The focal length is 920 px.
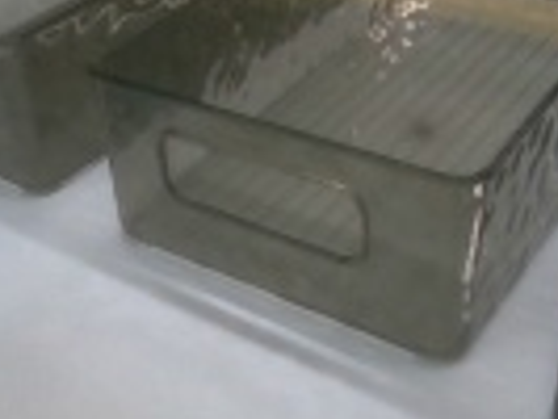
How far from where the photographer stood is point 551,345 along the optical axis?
12.56 inches

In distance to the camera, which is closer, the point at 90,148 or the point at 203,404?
the point at 203,404

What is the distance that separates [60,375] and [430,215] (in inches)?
5.42

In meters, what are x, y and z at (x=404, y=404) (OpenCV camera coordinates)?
(0.040, 0.064, 0.300)

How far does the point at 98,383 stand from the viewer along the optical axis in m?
0.31

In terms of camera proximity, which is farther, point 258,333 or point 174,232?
point 174,232

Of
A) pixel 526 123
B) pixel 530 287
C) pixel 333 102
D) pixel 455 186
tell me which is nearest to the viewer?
pixel 455 186

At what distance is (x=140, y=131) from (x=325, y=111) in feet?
0.43

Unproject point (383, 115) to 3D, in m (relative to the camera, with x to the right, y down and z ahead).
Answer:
(0.048, -0.044, 0.440)

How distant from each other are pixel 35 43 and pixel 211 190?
0.337 feet

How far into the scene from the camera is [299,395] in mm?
304

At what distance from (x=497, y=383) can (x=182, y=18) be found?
0.611 feet

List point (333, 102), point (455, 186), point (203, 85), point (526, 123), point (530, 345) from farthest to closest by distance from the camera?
point (333, 102)
point (203, 85)
point (530, 345)
point (526, 123)
point (455, 186)

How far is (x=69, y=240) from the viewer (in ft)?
1.23

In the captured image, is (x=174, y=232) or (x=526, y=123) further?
(x=174, y=232)

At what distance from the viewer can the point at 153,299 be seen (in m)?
0.34

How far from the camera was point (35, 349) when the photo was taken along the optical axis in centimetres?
32.4

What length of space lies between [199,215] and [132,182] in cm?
3.2

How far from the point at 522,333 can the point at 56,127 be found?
20.8cm

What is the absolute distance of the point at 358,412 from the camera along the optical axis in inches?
11.69

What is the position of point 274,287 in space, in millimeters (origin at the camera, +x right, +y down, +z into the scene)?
(-2, 29, 339)

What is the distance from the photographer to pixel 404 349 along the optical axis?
319 mm

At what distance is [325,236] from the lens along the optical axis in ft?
1.06
